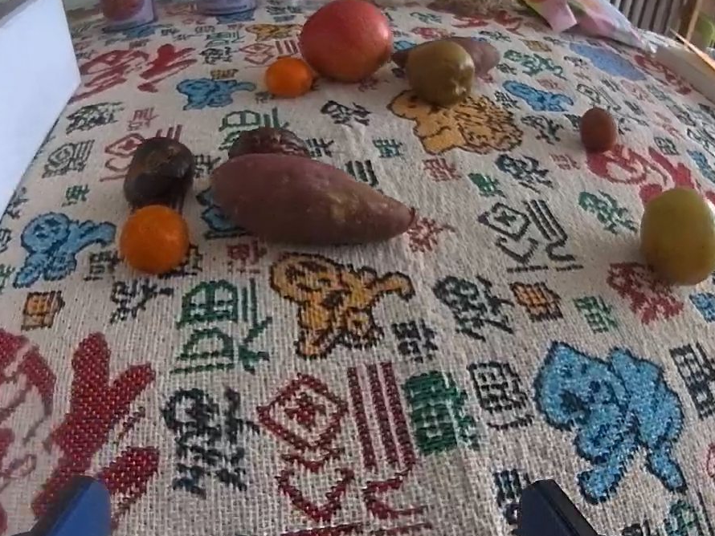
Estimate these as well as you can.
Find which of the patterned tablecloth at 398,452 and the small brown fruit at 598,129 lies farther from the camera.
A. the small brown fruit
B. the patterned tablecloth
A. the small brown fruit
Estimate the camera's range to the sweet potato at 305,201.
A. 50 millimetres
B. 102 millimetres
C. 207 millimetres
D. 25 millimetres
C. 207 millimetres
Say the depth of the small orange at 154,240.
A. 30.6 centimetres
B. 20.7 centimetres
B. 20.7 centimetres
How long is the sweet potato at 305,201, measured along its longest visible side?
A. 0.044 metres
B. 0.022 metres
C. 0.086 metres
C. 0.086 metres
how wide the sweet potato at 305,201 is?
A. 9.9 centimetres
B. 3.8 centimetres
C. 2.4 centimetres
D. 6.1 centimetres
B. 3.8 centimetres
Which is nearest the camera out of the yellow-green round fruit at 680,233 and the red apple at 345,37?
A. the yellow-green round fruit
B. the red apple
A. the yellow-green round fruit
